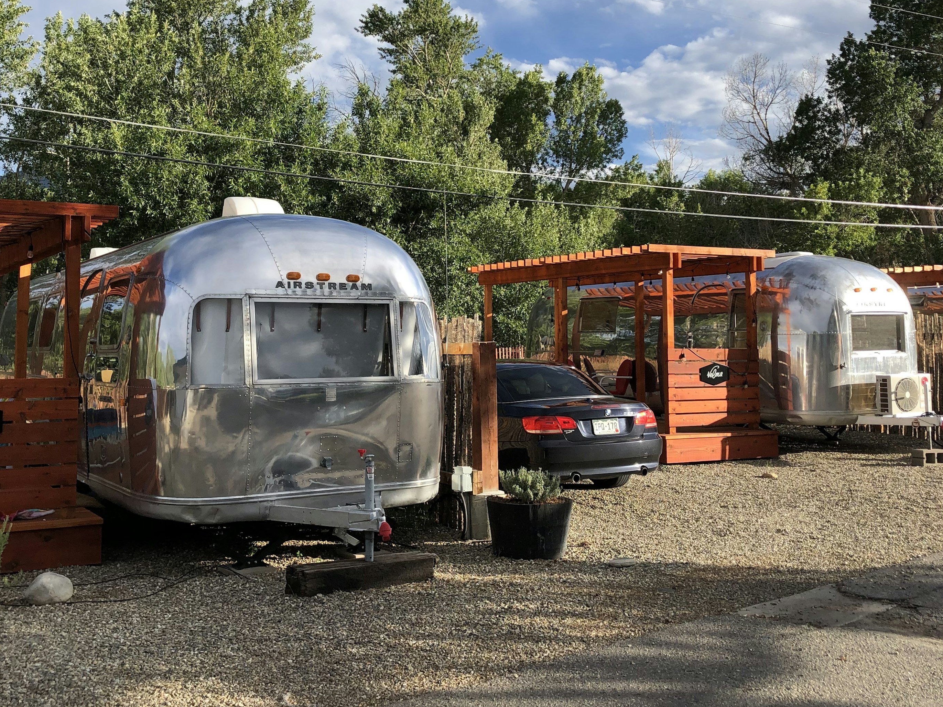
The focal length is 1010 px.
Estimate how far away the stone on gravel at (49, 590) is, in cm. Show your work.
Endpoints: (24, 593), (73, 587)
Actual size ≈ 32.6 cm
Size in the image = √((73 - 24)² + (593 - 587)²) = 49 px
Depth = focal length × actual size / size in the image = 1010 × 32.6 / 49 = 672.0 cm
